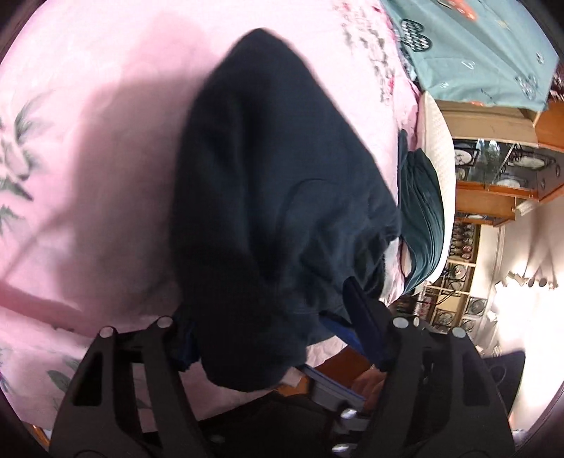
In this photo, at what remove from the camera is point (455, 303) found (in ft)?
9.182

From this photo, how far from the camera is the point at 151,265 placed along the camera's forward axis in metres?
0.097

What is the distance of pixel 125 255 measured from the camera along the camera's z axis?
8.6cm

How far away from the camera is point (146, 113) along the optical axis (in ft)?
0.276

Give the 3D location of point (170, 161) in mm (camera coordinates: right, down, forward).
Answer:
(-58, -34, 100)

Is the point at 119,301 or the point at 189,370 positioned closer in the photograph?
the point at 119,301

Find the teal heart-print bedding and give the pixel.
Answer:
(476, 53)

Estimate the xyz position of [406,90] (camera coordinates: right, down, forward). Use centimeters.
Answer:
(39.4, -42.6, 50.5)

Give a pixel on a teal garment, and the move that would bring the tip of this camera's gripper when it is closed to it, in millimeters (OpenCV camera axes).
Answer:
(423,218), offset (410, -53, 402)

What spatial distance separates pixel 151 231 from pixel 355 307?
11.0 centimetres

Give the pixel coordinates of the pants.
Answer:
(275, 183)

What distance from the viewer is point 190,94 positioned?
0.100 meters

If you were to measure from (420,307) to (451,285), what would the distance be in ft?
2.342

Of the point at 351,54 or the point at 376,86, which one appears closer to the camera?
the point at 351,54

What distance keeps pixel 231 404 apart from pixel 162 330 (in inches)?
5.47

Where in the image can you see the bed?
(88, 106)

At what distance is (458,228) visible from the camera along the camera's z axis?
2.949 meters

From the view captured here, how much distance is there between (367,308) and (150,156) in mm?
129

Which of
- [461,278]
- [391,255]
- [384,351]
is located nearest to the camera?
[384,351]

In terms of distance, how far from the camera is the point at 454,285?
287.3 centimetres

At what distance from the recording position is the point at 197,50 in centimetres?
9.5
